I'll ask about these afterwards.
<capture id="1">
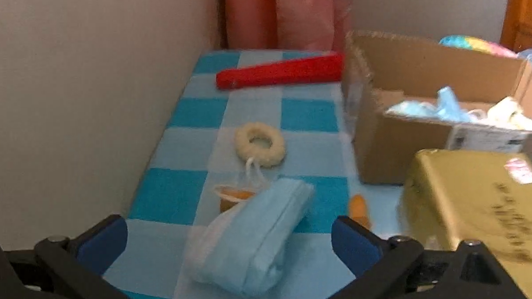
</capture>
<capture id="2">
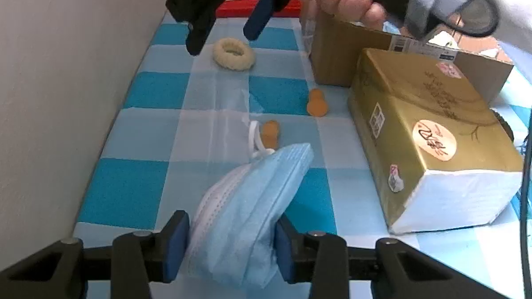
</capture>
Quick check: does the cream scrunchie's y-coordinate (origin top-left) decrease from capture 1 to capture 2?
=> yes
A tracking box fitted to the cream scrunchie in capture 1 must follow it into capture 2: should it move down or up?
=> up
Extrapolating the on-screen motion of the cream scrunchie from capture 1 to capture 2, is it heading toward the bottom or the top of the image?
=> the top
